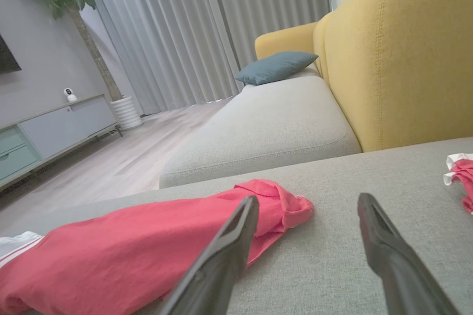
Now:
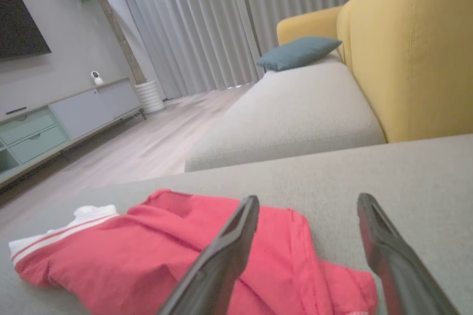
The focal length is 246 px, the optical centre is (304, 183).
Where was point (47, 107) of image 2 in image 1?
[16, 126]
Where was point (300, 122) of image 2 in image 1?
[277, 134]
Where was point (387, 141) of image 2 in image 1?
[362, 150]
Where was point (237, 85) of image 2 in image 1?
[217, 99]
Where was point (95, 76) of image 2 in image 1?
[68, 93]
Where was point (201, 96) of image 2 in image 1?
[180, 111]
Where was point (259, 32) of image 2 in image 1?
[238, 47]
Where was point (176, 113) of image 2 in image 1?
[154, 129]
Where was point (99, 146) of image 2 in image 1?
[72, 164]
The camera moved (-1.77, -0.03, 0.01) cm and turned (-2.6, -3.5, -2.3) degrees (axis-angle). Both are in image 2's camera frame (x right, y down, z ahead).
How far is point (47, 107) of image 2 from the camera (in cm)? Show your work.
Match in image 1: (16, 126)
Lens distortion: too large to triangulate
Depth ~ 185.6 cm
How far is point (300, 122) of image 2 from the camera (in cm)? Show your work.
Match in image 1: (277, 134)
Lens distortion: small
Without the rotation = (277, 134) rotated by (2.6, 3.5, 2.3) degrees = (294, 122)
Shift in x = 294 - 300 = -6 px, too small to triangulate
Depth ~ 66.2 cm
